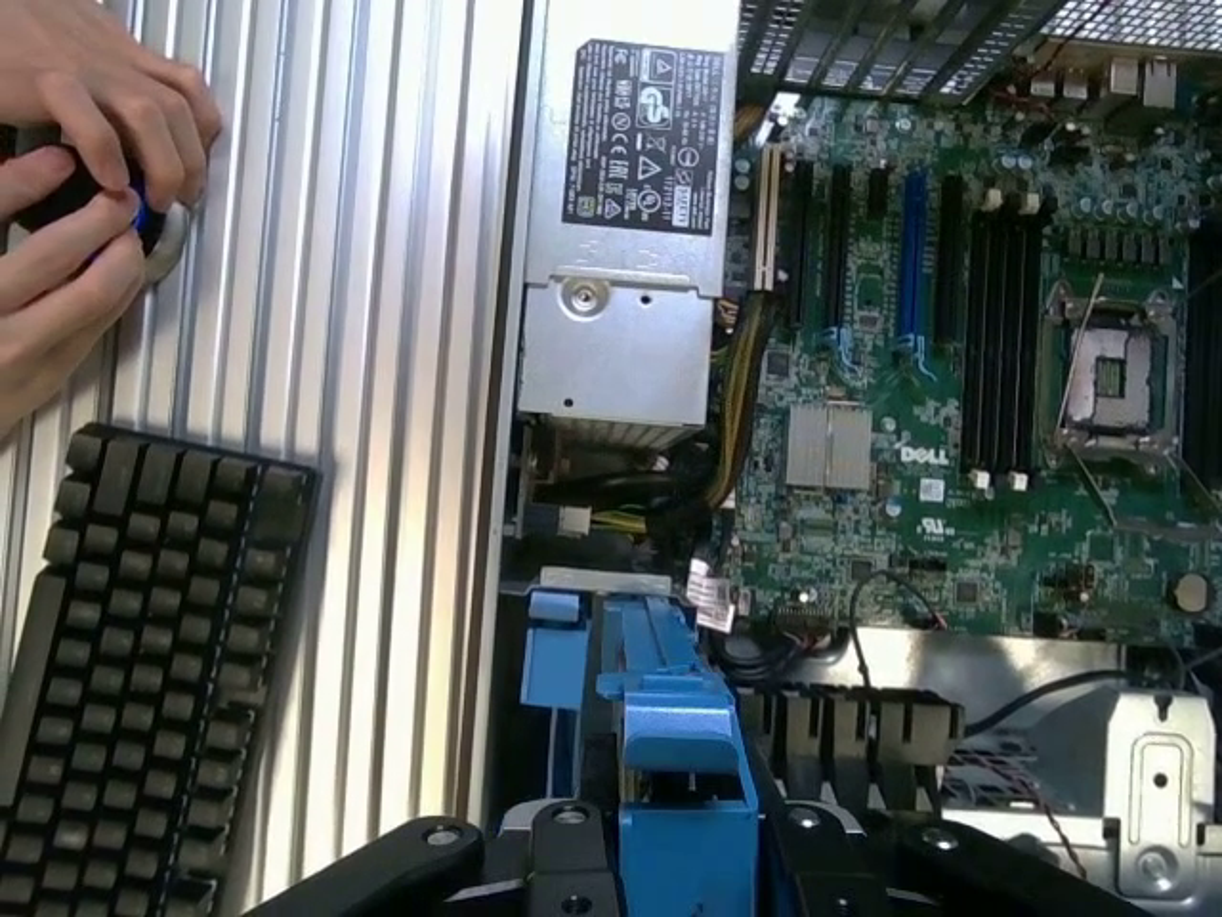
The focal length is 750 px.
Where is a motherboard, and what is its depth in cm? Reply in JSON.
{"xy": [986, 425], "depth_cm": 39.4}
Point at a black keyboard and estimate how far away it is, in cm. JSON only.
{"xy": [155, 621], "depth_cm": 36.6}
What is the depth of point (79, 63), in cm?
35.9
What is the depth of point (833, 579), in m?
0.391
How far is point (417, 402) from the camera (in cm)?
41.0
